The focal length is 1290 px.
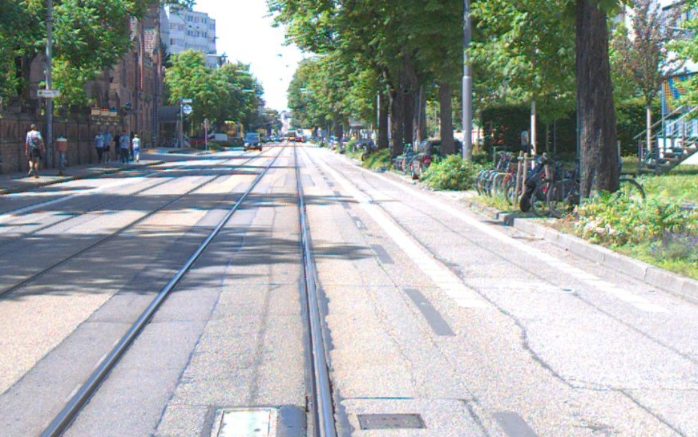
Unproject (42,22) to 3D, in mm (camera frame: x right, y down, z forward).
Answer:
(-15079, -9142, 62809)

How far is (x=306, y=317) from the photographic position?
37.0ft

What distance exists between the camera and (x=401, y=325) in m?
10.8

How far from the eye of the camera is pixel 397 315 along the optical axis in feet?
37.7

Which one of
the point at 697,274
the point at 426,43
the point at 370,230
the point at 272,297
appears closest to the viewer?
the point at 272,297

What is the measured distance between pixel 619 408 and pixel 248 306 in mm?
4858

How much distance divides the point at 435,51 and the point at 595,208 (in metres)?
24.0

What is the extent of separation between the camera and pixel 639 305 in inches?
493

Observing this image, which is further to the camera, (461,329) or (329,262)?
(329,262)

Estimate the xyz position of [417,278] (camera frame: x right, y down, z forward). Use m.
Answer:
(0.76, 0.63, 14.59)

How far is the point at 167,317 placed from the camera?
1127cm

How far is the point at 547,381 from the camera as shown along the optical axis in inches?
337

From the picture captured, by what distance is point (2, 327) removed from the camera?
10538 mm

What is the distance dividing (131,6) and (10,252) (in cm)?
4447

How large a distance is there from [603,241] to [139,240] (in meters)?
6.90

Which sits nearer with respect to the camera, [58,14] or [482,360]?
[482,360]

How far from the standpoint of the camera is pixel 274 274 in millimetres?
14820

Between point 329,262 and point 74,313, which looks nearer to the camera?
point 74,313

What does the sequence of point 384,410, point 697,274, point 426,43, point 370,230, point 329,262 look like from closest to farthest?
point 384,410
point 697,274
point 329,262
point 370,230
point 426,43

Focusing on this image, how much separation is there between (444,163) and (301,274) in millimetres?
24901

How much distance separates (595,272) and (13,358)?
28.4 ft

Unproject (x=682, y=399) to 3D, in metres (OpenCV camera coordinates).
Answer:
(2.03, 1.05, 8.03)

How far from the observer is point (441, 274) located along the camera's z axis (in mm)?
15215
